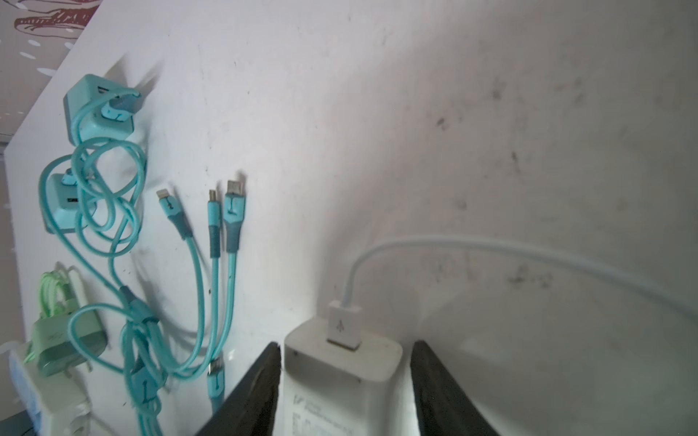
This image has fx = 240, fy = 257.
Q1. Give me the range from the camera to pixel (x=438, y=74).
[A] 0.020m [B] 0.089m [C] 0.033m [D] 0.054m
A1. B

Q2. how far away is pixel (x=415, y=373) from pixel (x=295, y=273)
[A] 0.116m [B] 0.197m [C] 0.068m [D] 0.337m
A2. C

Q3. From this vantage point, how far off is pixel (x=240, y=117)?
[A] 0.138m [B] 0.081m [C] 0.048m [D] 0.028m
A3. A

